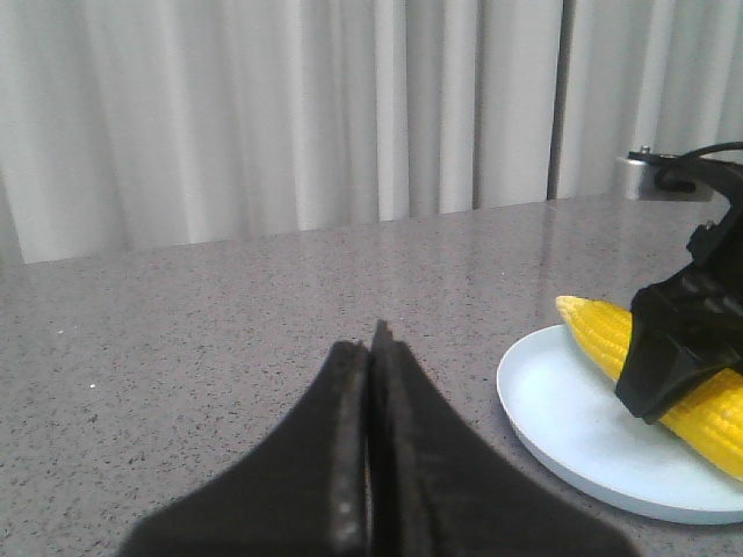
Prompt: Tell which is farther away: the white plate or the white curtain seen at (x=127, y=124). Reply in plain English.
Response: In this photo, of the white plate and the white curtain seen at (x=127, y=124), the more distant one is the white curtain.

